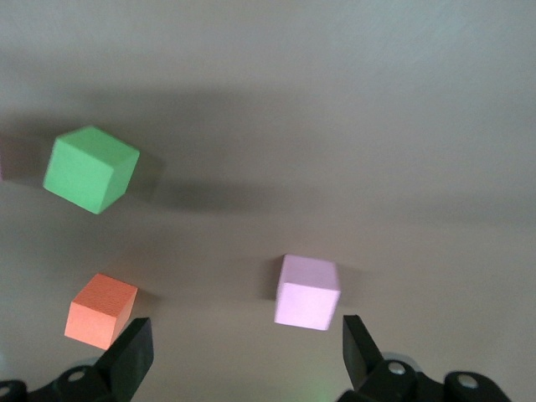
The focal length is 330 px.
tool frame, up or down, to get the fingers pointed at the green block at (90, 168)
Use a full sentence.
Go up.

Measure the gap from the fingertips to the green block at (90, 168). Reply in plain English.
Distance from the fingertips to the green block at (90, 168): 25.0 cm.

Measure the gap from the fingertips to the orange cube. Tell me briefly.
Distance from the fingertips to the orange cube: 32.8 cm.

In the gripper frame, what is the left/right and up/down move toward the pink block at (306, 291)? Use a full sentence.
You'd move 5.4 cm to the right and 6.4 cm down.

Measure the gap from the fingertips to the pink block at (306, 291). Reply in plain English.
Distance from the fingertips to the pink block at (306, 291): 21.1 cm.

